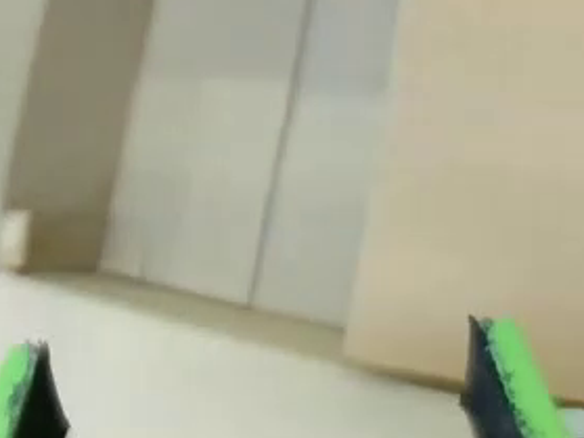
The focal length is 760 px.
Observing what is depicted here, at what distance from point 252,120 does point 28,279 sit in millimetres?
174

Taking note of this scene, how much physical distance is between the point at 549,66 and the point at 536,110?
2.1 cm

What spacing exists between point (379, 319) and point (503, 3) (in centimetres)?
15.4

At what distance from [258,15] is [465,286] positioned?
0.830 feet

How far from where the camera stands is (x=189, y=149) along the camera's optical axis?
0.506m

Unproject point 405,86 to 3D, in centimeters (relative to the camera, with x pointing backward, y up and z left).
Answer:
(-34.3, 6.0, -5.2)

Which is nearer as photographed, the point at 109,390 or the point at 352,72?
the point at 109,390

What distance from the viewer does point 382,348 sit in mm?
342

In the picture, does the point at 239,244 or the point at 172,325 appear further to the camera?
the point at 239,244

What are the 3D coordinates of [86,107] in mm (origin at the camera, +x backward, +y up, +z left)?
(-485, 72, 134)

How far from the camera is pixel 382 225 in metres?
0.347

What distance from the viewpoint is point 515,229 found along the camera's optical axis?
32.4 centimetres

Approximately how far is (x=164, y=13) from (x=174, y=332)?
0.248 m

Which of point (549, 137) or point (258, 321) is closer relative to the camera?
point (549, 137)

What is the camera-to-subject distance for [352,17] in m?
0.473

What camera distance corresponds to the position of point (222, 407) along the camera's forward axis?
373mm

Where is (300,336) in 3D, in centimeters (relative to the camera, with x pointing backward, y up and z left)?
(-41.1, -6.3, -0.5)

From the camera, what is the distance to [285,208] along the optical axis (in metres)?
0.478

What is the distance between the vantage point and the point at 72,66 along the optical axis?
46.6 centimetres

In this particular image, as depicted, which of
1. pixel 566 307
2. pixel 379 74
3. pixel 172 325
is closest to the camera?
pixel 566 307

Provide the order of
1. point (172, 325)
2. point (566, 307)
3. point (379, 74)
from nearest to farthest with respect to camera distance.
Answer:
point (566, 307), point (172, 325), point (379, 74)

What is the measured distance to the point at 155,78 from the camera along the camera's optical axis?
0.520 metres
